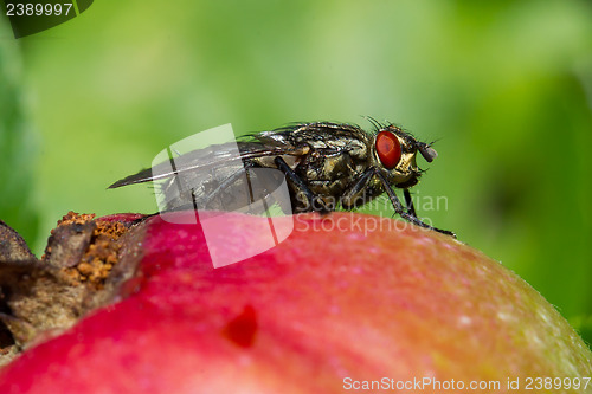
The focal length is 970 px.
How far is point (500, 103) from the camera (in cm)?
4.4
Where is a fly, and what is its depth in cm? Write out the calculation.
Pixel: (303, 167)
Edge pixels: (109, 186), (436, 155)
Size in pixels = sqrt((436 - 109)^2 + (186 - 155)^2) = 328 px
True size ≈ 1.2 cm
Depth = focal length * true size / size in pixels = 970 * 1.2 / 328 = 3.5 cm
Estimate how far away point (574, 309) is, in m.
0.039
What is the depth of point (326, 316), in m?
0.023
